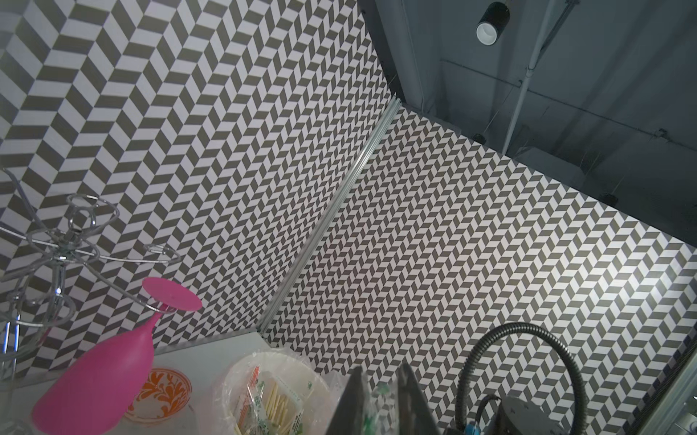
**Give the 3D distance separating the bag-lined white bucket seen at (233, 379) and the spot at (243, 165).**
38.4 centimetres

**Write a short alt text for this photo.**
A tilted view of a goblet, a wire rack and a lined bucket in front of patterned walls beneath a dark ceiling.

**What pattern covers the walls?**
A zigzag pattern of slanted grey and white blocks.

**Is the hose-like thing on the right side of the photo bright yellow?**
No, it's black.

